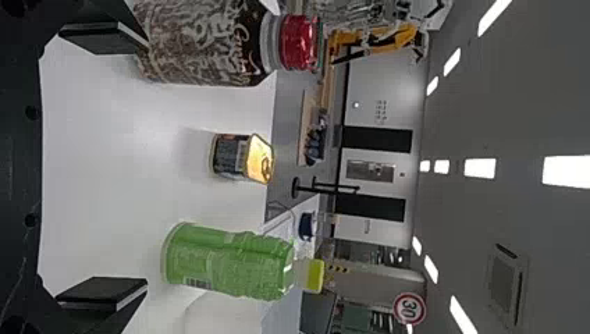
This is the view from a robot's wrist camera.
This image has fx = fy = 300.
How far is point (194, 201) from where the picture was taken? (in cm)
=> 33.8 cm.
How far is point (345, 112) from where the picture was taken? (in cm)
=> 850.0 cm.
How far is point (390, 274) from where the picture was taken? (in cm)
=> 694.8 cm.
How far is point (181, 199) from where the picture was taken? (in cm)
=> 31.3 cm.
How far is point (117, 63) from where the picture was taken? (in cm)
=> 22.0 cm.
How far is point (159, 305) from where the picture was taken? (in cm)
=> 29.1 cm.
